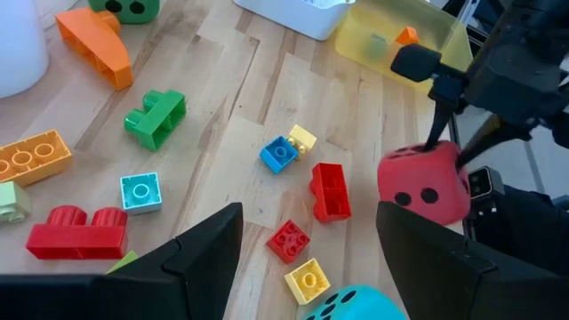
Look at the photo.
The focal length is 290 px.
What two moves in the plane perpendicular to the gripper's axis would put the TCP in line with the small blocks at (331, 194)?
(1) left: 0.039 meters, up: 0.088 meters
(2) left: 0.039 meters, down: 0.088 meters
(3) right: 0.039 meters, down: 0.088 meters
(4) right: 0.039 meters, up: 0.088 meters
3
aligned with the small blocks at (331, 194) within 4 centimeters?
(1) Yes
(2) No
2
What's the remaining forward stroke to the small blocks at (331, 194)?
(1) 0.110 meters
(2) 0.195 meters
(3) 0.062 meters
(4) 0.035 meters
2
